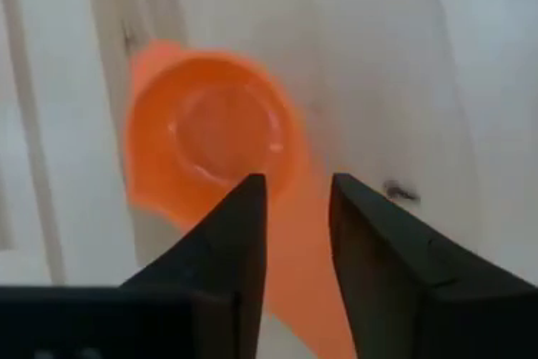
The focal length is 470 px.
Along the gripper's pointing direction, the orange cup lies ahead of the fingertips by 69 millimetres.
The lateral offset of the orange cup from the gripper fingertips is 28 millimetres to the left.
